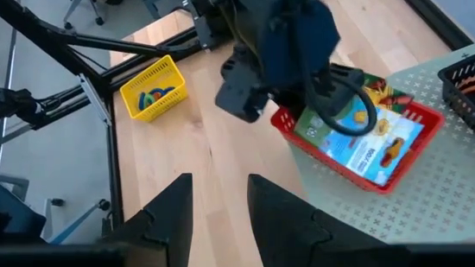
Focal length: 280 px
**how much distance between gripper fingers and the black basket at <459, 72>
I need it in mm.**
~369 mm

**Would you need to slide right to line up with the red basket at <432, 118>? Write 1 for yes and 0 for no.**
1

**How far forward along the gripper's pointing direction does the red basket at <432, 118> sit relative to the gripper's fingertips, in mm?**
~159 mm

